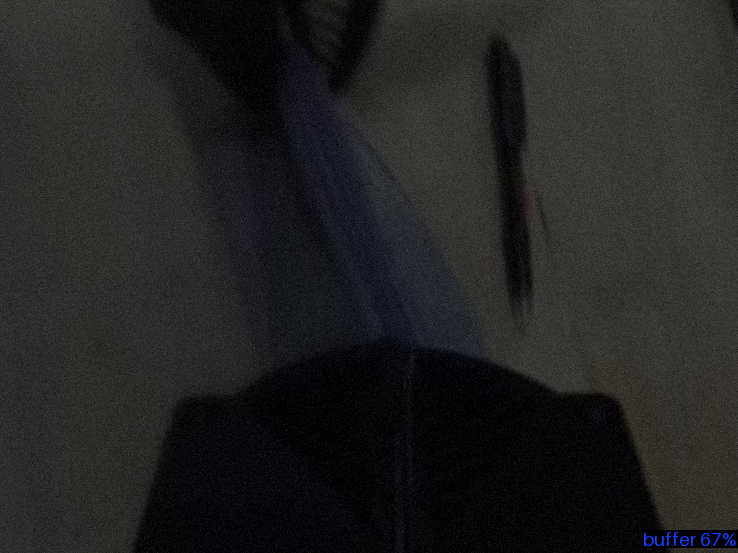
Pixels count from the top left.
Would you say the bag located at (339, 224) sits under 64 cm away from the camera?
yes

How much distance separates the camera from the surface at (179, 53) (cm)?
37.4 cm

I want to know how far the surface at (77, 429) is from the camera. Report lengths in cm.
33.3 cm

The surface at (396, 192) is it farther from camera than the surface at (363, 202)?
yes

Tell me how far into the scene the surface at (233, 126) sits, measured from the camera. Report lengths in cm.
34.8 cm

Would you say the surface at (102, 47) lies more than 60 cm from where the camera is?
no

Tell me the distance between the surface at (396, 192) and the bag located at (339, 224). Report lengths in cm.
5.2 cm

